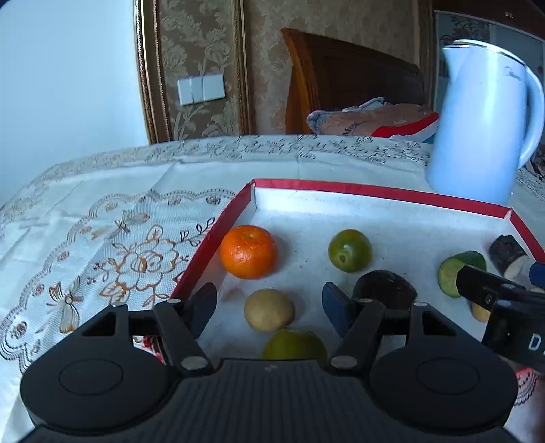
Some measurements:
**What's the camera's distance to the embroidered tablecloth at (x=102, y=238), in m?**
Roughly 0.240 m.

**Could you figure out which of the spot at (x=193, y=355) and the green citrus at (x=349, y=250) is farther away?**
The green citrus at (x=349, y=250).

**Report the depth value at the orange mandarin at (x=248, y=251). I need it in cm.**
Roughly 17.2 cm.

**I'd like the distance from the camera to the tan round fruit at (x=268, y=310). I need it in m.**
Roughly 0.142 m.

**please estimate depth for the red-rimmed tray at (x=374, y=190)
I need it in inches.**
Roughly 9.3 in.

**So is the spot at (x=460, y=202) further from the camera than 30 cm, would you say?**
No.

